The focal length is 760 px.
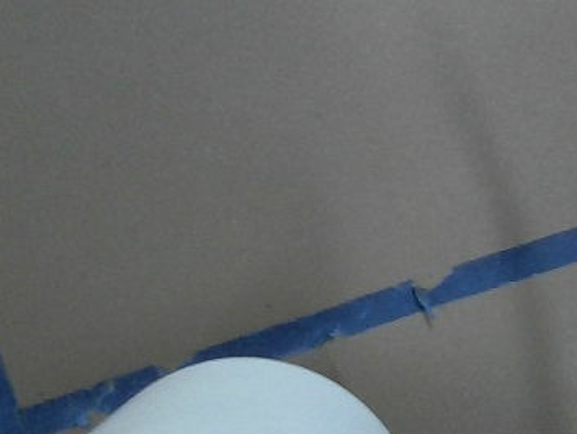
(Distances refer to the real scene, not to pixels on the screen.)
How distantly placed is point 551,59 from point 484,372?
91 mm

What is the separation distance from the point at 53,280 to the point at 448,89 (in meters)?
0.125

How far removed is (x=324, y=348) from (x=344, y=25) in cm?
9.2

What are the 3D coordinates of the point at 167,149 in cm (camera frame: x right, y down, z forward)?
(-3.4, -1.9, 21.8)

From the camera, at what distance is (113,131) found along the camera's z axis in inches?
8.63

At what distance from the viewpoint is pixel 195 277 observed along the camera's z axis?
0.219m

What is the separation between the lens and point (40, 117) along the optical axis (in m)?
0.221

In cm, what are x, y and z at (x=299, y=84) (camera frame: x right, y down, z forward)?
(0.3, -3.7, 21.4)

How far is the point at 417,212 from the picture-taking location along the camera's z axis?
0.699 feet

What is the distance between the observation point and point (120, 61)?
0.716 feet

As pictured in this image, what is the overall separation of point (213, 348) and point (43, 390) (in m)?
0.050

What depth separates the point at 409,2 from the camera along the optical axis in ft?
0.692

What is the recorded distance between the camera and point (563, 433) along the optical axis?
0.696 ft

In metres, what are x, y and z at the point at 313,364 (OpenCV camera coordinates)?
(0.007, 0.042, 0.217)

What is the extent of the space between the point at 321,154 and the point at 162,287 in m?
0.059

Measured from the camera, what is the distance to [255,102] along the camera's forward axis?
21.6cm

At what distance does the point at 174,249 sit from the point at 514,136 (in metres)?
0.102

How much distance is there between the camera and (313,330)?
0.217 meters
